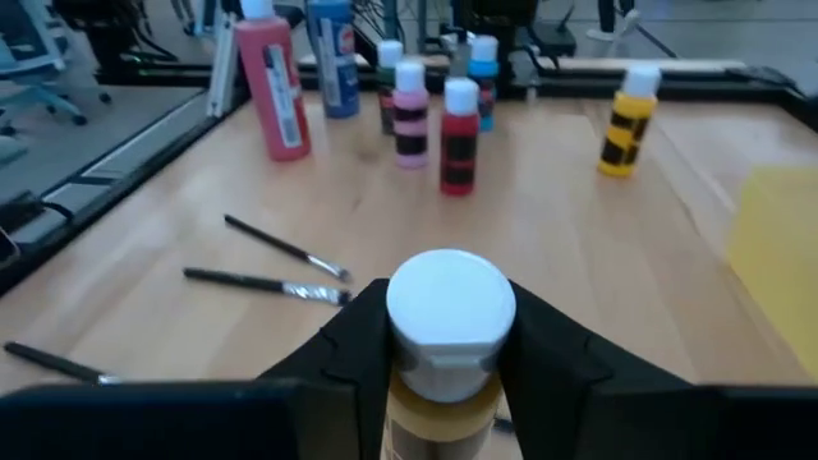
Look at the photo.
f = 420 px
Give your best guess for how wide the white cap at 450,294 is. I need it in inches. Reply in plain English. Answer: That'd be about 1.0 inches.
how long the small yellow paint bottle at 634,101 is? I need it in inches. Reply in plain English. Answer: 3.9 inches or so.
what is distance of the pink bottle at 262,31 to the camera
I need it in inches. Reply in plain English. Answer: 14.6 inches from the camera.
